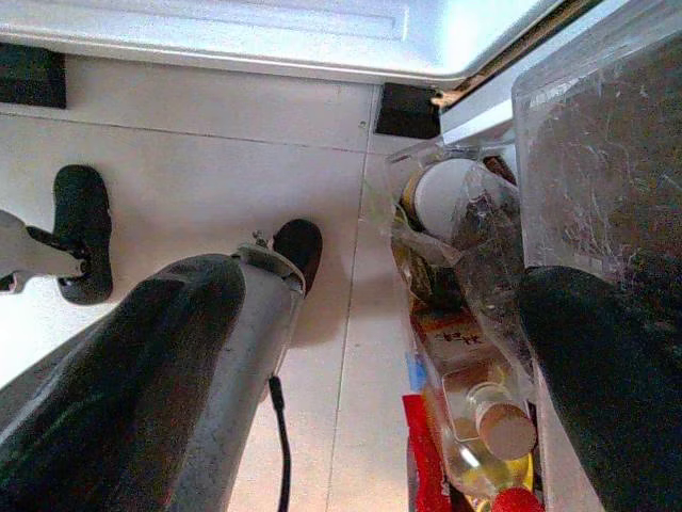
- Which one is closer up, the surface at 344,337 or the surface at 200,390? Format: JSON
- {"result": "surface at 200,390"}
- Work out whether the surface at 597,235 or the surface at 37,160 is the more distant one. Format: JSON
- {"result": "surface at 37,160"}
- distance camera the surface at 322,83
In millimetres, please. Format: JSON
- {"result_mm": 612}
- Please report the distance between the lens and the surface at 176,96. In millimetres, please. Format: JSON
- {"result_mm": 607}
- Say the depth of the surface at 134,105. In millimetres, please. Format: JSON
- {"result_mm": 607}
- Roughly how far is the surface at 134,105 from the surface at 200,390 in the actual scene? In millimetres, please. Format: JSON
- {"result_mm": 632}
